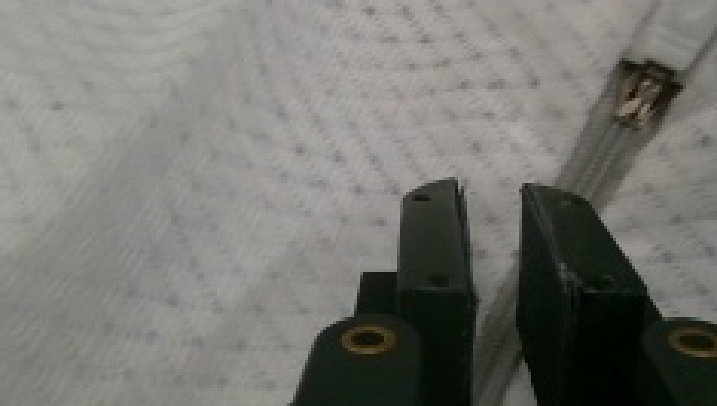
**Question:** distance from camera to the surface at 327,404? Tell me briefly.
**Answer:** 6.2 cm, roughly.

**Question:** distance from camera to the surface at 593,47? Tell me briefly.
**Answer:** 14.9 cm, roughly.

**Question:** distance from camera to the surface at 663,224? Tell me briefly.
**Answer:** 12.4 cm, roughly.

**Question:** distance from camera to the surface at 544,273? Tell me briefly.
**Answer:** 8.6 cm, roughly.

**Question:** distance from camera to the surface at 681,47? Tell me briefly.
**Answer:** 14.1 cm, roughly.

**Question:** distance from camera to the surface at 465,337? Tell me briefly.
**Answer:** 7.9 cm, roughly.

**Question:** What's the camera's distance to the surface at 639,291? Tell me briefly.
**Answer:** Its depth is about 7.4 cm.

